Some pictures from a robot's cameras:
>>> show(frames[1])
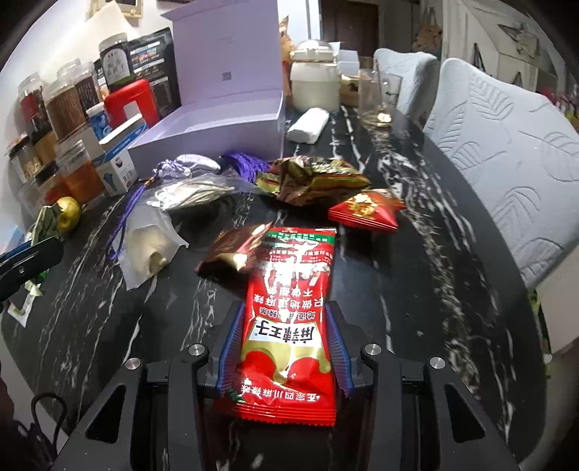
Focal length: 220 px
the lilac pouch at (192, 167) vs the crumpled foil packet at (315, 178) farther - the lilac pouch
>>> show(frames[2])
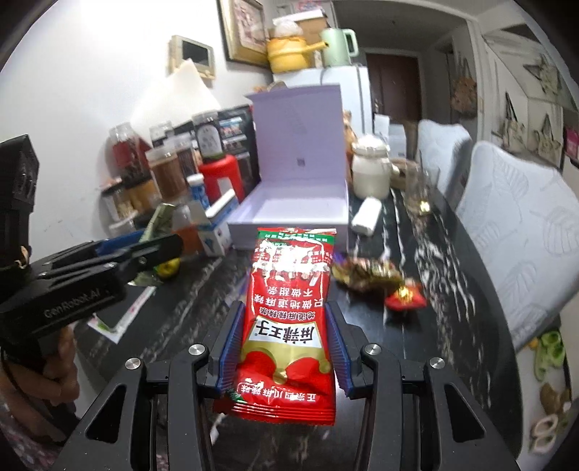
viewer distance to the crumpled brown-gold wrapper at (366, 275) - 0.277m
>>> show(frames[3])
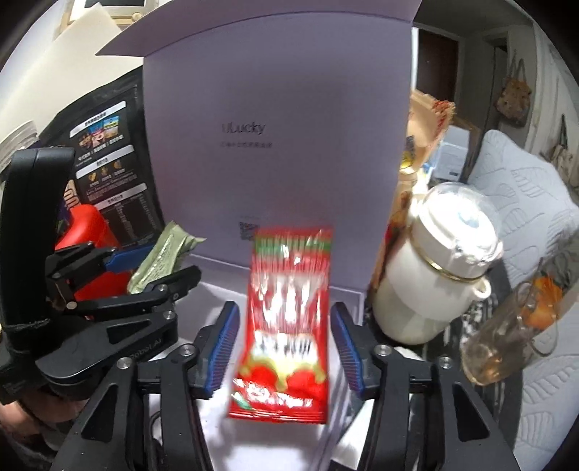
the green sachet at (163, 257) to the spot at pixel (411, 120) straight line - 0.210m
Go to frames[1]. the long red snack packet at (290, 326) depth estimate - 0.103m
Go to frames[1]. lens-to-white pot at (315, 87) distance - 0.337m
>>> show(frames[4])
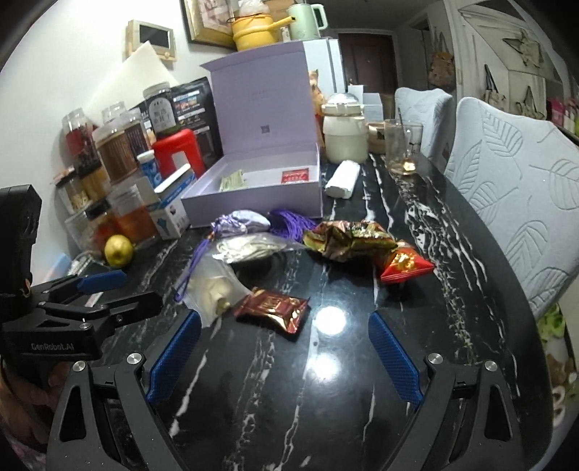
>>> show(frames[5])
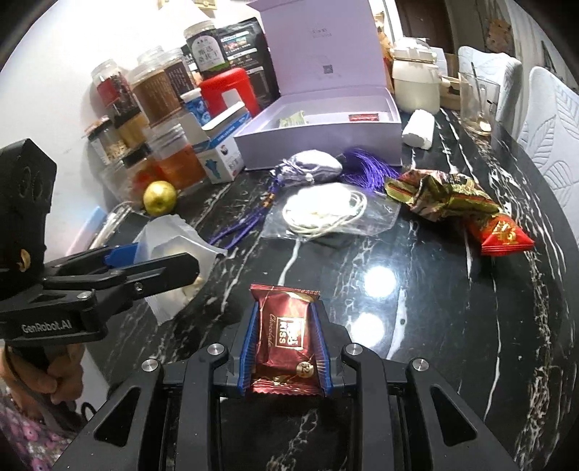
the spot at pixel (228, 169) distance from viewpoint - 0.294m
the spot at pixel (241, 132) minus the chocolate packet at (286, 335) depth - 0.187m
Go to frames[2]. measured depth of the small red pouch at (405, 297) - 0.238m
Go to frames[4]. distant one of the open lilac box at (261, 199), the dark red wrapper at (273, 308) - the open lilac box
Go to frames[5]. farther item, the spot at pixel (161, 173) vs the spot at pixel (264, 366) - the spot at pixel (161, 173)
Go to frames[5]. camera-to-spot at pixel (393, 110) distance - 0.248m
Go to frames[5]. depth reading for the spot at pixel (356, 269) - 0.165m
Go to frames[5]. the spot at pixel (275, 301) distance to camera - 0.114m
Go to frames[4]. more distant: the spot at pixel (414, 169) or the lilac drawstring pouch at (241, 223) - the spot at pixel (414, 169)
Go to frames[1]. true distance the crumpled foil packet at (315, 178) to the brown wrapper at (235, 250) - 0.083m
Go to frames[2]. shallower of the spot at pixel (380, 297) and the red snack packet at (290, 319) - the red snack packet at (290, 319)
